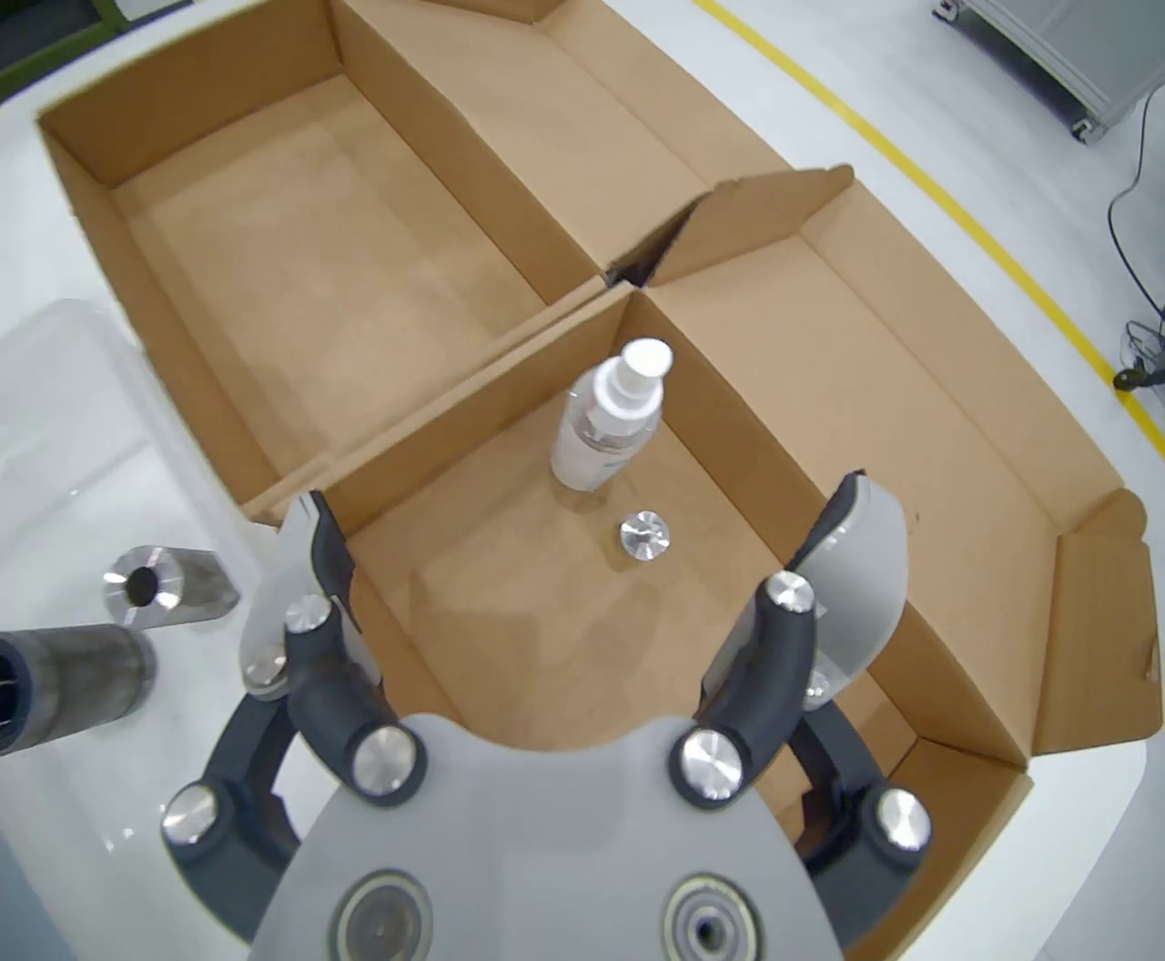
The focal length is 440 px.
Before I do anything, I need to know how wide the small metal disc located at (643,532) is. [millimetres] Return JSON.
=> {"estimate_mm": 30}
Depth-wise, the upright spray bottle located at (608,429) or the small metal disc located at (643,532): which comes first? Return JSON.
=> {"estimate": "upright spray bottle"}
